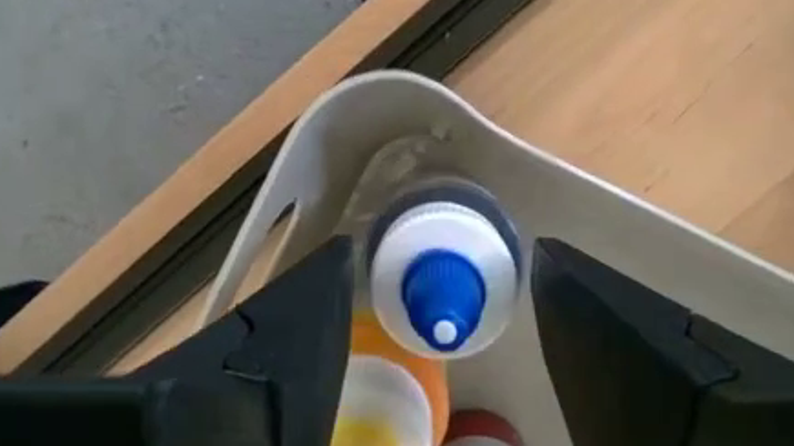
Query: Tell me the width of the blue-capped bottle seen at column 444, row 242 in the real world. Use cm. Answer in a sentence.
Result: The real width of the blue-capped bottle seen at column 444, row 242 is roughly 2.6cm.
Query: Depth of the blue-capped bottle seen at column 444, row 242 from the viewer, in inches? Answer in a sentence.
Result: Measured from the camera, the blue-capped bottle seen at column 444, row 242 is 3.9in away.
